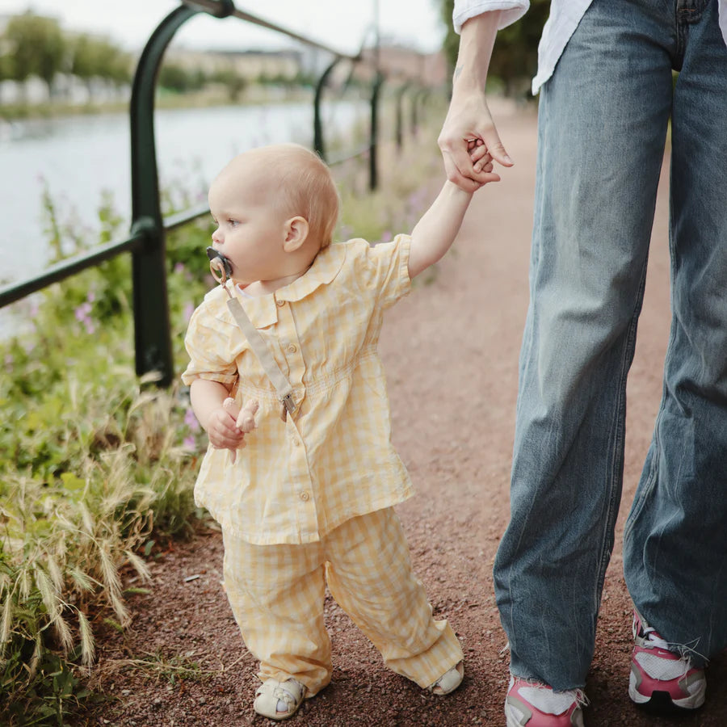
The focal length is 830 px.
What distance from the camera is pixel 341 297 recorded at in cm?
151

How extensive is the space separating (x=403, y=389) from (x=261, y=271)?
226cm

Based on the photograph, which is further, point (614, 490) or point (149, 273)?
point (149, 273)

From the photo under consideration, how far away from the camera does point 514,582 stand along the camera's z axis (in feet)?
5.09

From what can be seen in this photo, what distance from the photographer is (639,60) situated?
1.33 meters

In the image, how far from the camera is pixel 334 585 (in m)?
1.74

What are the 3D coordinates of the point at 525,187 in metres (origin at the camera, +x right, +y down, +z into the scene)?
(2.11, -2.30, 10.87)

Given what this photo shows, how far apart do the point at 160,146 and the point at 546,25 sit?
18.2ft

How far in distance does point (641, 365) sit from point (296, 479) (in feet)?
8.84

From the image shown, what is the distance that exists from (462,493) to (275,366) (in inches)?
55.0

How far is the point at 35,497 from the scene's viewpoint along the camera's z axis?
2.20m

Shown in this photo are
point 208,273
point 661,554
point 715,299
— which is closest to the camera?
point 715,299

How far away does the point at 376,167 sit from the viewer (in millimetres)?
8406

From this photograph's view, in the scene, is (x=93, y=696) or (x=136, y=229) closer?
(x=93, y=696)

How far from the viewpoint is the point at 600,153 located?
4.39 ft

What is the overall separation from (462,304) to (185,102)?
4337mm

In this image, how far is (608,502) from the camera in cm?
153

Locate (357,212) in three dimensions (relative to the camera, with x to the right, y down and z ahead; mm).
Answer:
(-44, -1089, 6023)

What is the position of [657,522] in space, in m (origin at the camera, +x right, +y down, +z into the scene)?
(0.60, 0.32, 1.69)

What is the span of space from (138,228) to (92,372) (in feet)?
2.41

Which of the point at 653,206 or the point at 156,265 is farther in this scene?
the point at 156,265

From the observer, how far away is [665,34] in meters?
1.34

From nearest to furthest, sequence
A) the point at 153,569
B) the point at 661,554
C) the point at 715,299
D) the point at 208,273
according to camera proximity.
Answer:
the point at 715,299, the point at 661,554, the point at 153,569, the point at 208,273
